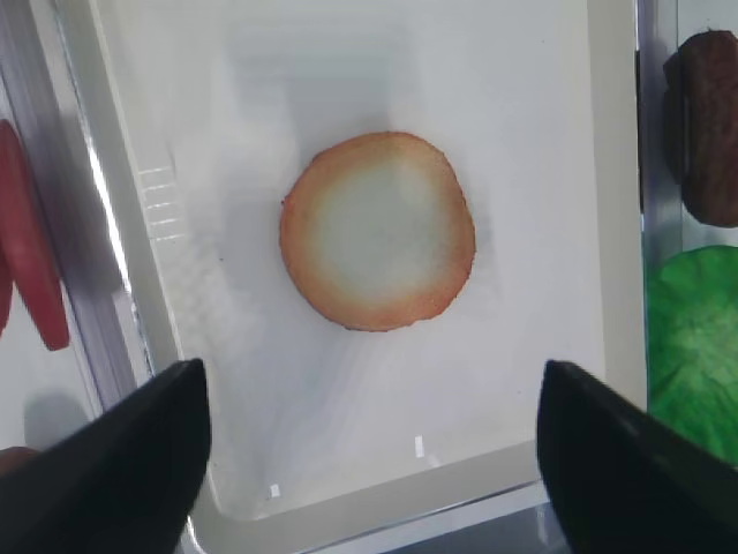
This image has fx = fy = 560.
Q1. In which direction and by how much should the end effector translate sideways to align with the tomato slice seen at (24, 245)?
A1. 0.110m left

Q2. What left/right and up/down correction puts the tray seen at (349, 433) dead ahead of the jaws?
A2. 0.010m left, 0.129m down

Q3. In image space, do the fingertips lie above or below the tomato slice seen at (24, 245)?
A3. below

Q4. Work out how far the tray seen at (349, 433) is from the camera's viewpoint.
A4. 0.300m

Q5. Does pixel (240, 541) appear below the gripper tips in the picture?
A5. yes

